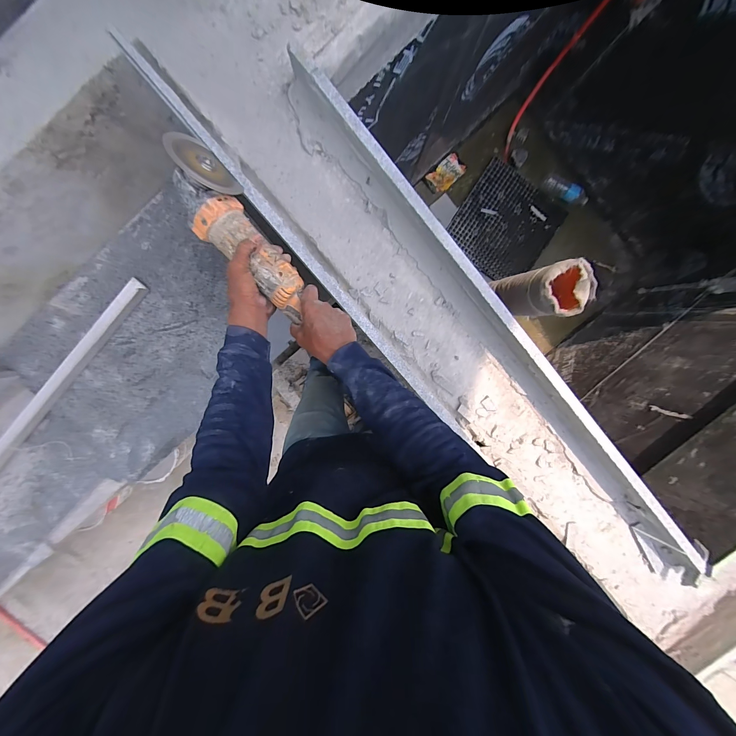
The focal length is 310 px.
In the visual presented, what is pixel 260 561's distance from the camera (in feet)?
0.88

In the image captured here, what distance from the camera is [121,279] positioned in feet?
2.63

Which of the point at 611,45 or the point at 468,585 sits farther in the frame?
the point at 611,45

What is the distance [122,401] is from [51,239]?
1.345ft

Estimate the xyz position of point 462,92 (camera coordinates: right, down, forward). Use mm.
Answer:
(308, -896, 1005)

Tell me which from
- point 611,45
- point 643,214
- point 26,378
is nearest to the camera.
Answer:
point 26,378

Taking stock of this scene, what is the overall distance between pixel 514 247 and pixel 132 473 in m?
1.81

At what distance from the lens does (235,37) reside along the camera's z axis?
19.75 inches

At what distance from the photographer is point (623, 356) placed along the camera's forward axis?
1254 mm

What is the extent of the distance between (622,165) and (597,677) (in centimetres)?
177.1

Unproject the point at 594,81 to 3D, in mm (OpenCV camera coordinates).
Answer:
(855, -1082, 1168)

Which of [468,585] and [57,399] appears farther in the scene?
[57,399]

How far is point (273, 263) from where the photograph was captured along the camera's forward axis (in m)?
0.47

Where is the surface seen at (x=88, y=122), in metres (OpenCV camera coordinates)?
(-0.496, -0.436, 0.549)

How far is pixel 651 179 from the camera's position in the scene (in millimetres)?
1247

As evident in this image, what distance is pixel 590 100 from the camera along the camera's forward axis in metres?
1.22

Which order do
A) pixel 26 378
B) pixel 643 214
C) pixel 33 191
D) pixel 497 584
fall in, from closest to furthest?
1. pixel 497 584
2. pixel 33 191
3. pixel 26 378
4. pixel 643 214

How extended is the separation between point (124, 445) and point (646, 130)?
2054 mm

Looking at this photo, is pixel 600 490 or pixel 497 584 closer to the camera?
pixel 497 584

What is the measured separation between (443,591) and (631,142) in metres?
1.73

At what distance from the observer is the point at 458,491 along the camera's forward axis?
33.3 centimetres

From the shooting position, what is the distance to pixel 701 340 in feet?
3.37

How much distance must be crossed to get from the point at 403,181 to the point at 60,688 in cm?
60.9
